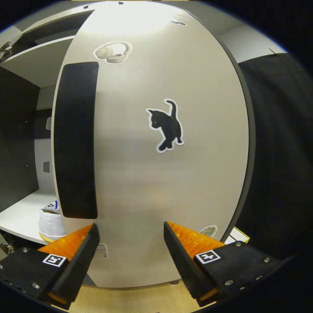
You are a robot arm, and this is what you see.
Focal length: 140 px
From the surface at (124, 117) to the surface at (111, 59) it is 0.09 m.
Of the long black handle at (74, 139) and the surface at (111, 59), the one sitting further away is the surface at (111, 59).
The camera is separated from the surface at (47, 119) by 0.38 m.
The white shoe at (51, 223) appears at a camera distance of 0.14 m.
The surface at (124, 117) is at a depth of 0.13 m.
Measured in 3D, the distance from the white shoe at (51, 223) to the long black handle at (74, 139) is 0.17 m.
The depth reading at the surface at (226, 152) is 0.17 m.
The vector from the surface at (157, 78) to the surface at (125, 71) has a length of 0.04 m.
